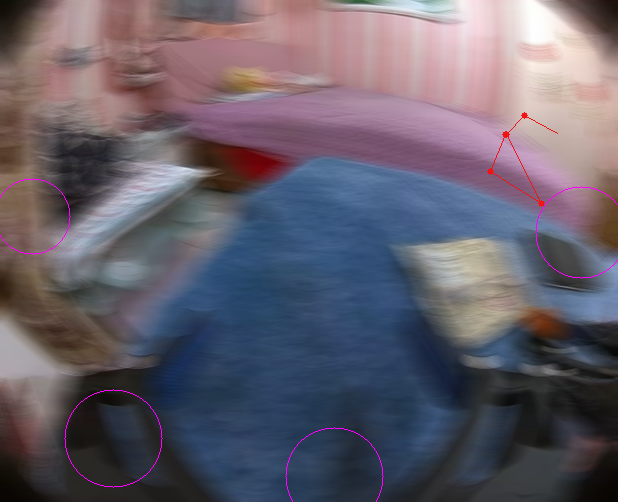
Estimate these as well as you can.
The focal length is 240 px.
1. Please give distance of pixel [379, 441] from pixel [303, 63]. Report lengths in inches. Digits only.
124
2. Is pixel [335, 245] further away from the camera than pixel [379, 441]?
yes
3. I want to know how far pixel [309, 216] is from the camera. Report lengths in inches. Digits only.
9
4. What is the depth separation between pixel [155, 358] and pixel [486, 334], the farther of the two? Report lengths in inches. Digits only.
3
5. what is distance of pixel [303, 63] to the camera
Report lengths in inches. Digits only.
88
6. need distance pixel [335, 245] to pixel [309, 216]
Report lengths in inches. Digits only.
2
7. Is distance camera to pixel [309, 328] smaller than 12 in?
yes
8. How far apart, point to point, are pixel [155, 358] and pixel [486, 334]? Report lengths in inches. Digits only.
8
